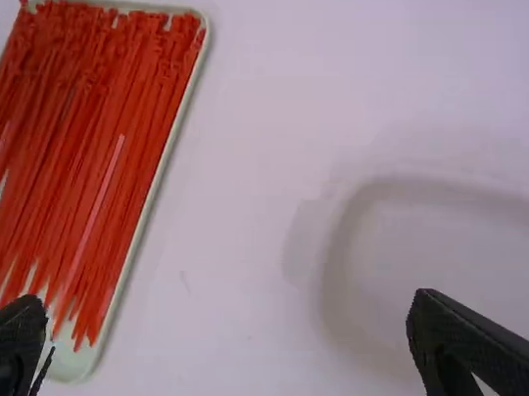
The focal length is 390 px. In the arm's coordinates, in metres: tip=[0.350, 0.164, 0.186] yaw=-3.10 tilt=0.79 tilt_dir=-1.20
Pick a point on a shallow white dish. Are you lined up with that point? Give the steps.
Shallow white dish: pixel (459, 238)
Where the gripper would land if lowered vertically: (318, 294)
Error right in the image ≈ 0.103 m
Error up in the image ≈ 0.038 m
Image right, in the arm's axes = (cos(yaw), sin(yaw)) = (cos(-3.10), sin(-3.10)) = (-0.999, -0.042)
Image up, in the arm's axes = (-sin(yaw), cos(yaw)) = (0.042, -0.999)
Move = error right * image right + error up * image up = 0.103 * (-0.999, -0.042) + 0.038 * (0.042, -0.999) = (-0.101, -0.042) m
Goal = tip + move = (0.350, 0.164) + (-0.101, -0.042) = (0.249, 0.122) m
Distance to move = sqrt((-0.101)^2 + (-0.042)^2) = 0.109 m
Lined up (within 0.02 m)? 0.109 >= 0.02, so no
